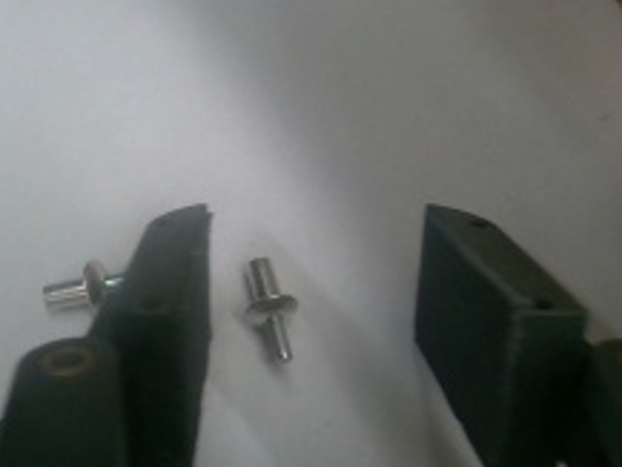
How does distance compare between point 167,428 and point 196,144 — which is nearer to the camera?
point 167,428

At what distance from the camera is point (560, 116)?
0.420 feet

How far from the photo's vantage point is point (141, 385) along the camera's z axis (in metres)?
0.069

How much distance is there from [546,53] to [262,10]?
60mm

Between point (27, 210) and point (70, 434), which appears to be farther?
point (27, 210)

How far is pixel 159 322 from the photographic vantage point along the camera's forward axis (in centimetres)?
6.8

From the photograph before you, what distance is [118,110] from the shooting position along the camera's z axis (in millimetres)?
123

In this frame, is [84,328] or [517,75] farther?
[517,75]

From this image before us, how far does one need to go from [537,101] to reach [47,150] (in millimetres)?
98

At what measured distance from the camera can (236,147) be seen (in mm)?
121

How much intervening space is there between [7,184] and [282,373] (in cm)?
6.4

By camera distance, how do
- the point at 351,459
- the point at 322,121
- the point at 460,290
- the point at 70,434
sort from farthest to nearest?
1. the point at 322,121
2. the point at 351,459
3. the point at 460,290
4. the point at 70,434

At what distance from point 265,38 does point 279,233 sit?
1.72 inches

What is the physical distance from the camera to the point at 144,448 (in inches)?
2.81

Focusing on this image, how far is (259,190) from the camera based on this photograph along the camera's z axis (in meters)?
0.119

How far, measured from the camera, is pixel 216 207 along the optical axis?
0.117m

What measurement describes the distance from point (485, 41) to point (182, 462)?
0.341 ft

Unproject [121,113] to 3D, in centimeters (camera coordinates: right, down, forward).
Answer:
(-3.8, -2.4, 12.2)

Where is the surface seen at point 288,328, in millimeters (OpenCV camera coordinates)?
(-4, 17, 110)

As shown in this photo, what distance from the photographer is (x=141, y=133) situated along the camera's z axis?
0.121 metres

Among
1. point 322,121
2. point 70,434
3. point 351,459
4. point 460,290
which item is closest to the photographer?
point 70,434

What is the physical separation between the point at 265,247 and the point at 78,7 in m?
0.068

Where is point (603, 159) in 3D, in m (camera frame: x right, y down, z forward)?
(0.056, -0.014, 0.125)
